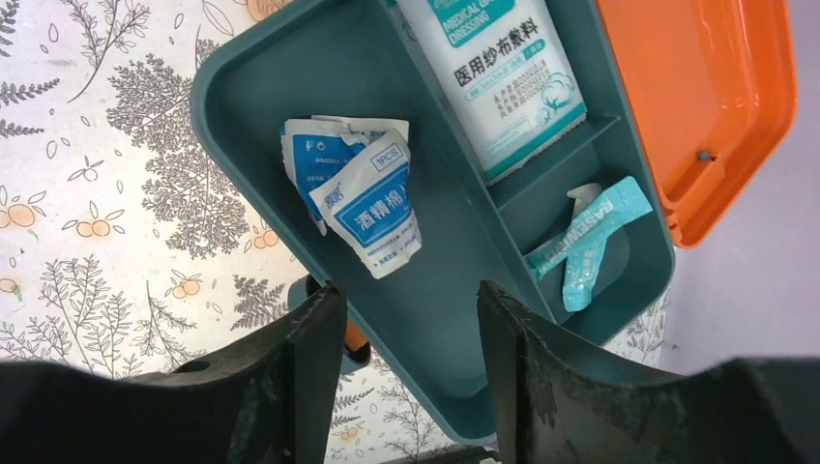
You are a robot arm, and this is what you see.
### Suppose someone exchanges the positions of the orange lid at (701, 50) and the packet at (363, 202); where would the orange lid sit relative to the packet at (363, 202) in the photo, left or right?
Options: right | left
left

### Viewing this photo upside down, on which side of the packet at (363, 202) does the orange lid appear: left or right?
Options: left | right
left

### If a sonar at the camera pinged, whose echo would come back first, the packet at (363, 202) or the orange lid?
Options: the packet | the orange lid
the packet

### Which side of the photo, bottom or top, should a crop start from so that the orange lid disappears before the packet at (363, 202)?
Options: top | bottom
top

